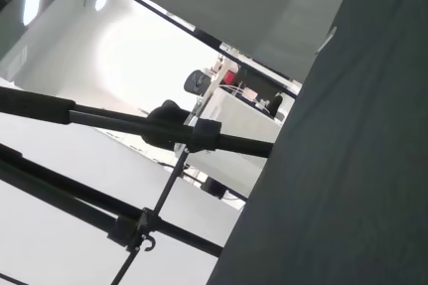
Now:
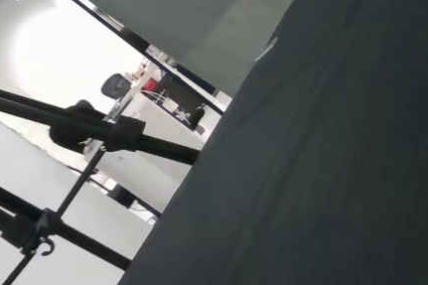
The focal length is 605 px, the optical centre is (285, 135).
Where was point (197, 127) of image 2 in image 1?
[276, 114]
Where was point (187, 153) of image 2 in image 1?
[263, 147]
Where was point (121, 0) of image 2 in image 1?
[191, 2]
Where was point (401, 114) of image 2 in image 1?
out of view
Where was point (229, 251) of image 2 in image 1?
[301, 238]
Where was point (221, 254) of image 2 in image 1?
[294, 241]
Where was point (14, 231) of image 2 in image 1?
[118, 232]
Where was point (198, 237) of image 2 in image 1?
[275, 227]
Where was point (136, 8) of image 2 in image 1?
[205, 8]
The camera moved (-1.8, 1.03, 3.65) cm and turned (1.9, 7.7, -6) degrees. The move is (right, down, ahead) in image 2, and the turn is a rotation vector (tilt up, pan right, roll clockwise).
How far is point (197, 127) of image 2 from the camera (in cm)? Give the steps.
Same point in image 1: (276, 114)
Lens distortion: small
Corrected for the turn = (276, 114) rotated by (-1.9, -7.7, 6) degrees = (195, 129)
Shift in x = 195 - 197 = -2 px, too small to triangulate
Depth by eye ≈ 308.5 cm
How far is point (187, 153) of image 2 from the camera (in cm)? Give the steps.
Same point in image 1: (263, 147)
Lens distortion: small
Corrected for the turn = (263, 147) rotated by (-1.9, -7.7, 6) degrees = (179, 161)
Shift in x = 179 - 187 = -8 px, too small to triangulate
Depth by eye ≈ 67.7 cm
